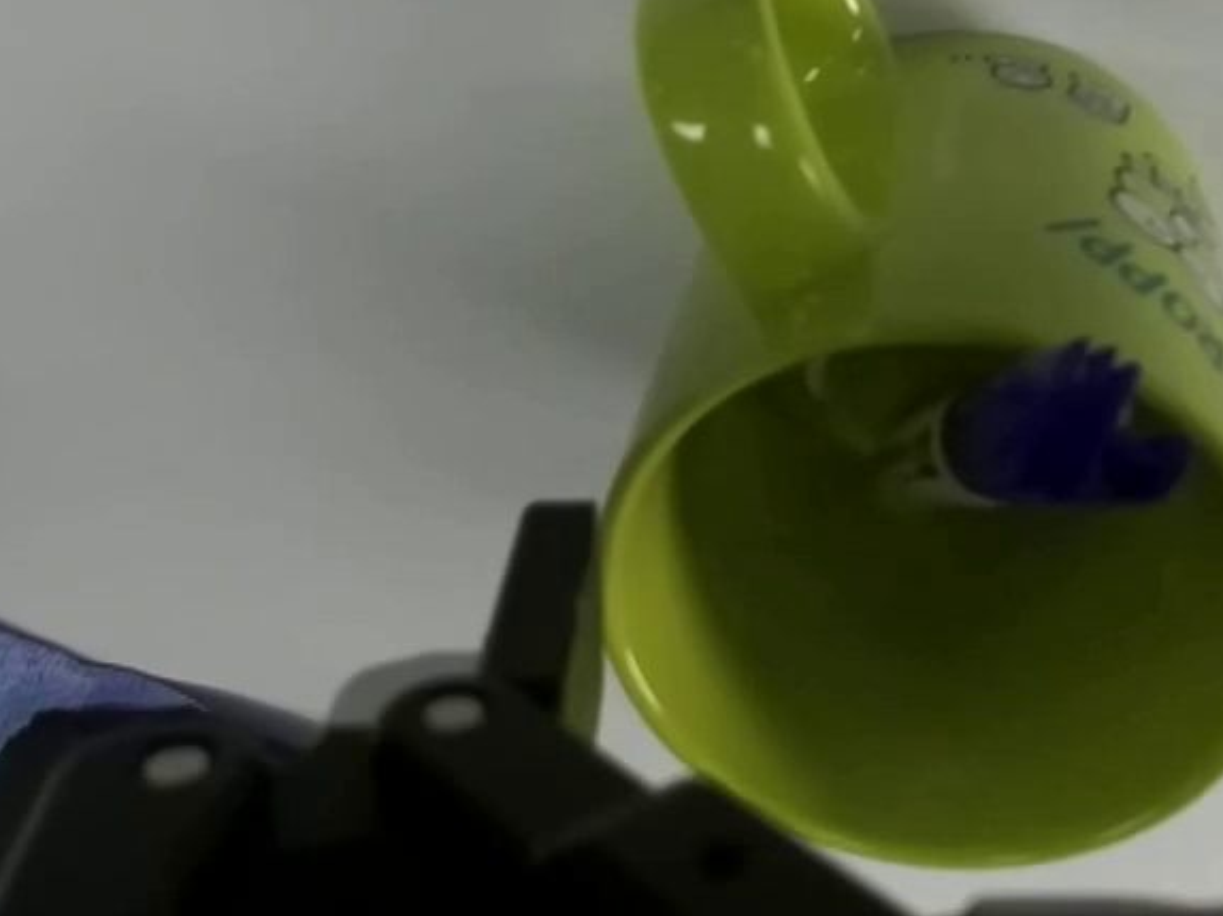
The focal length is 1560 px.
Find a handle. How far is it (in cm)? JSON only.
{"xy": [759, 43], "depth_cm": 17.8}
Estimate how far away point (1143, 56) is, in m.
0.253
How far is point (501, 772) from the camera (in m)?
0.109
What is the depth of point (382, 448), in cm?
32.0
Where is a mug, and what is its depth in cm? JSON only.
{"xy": [968, 682], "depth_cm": 23.8}
